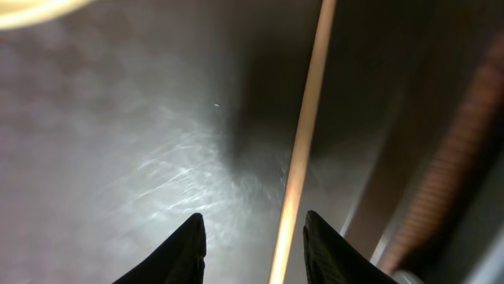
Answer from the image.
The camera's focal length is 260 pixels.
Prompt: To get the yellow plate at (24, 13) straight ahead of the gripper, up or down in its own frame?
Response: The gripper should go up.

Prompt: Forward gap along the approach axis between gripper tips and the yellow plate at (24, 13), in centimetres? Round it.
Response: I'd say 4 centimetres.

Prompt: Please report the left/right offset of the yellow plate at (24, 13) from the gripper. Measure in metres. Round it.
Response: About 0.09 metres left, I think.

